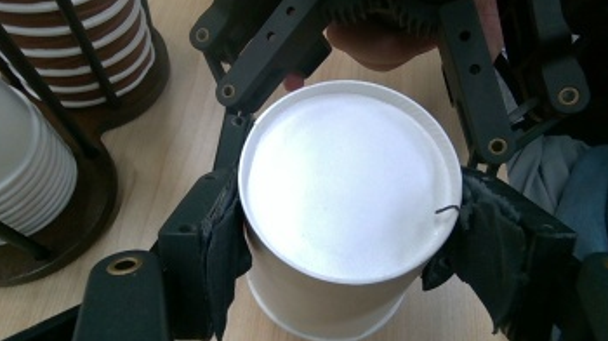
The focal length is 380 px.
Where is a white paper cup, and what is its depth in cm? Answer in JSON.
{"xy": [350, 169], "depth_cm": 9.1}
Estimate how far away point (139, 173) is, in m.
0.241
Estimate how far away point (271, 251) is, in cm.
8.2
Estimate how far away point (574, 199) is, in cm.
24.4
